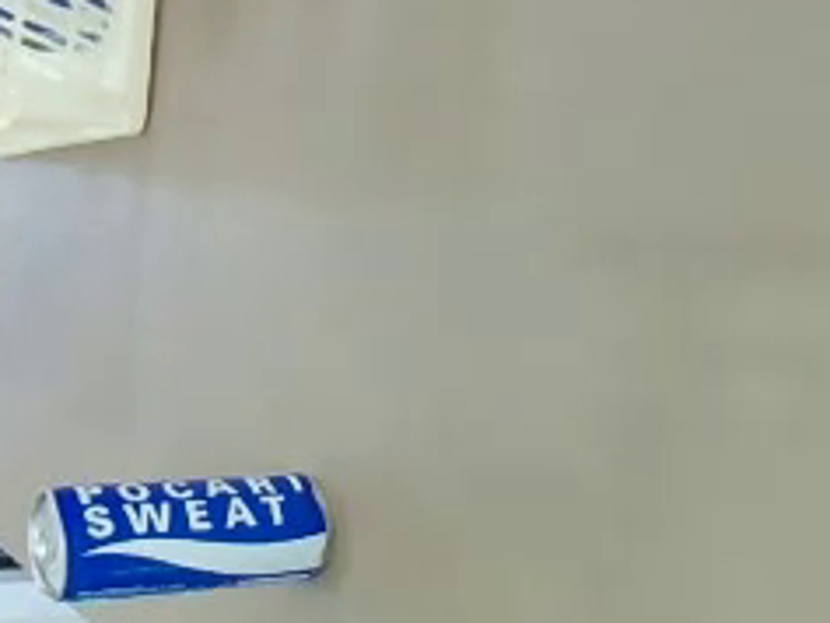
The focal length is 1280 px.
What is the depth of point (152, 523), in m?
0.50
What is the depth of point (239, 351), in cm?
63.8
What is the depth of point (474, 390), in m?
0.48
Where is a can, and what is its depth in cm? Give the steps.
Pixel: (253, 530)
Opposite edges: (28, 545), (325, 529)
Span in pixels = sqrt((325 - 28)^2 + (545 - 529)^2) = 297 px
Physical span ≈ 12.6 cm
Depth = focal length * physical span / span in pixels = 1280 * 12.6 / 297 = 54.3 cm
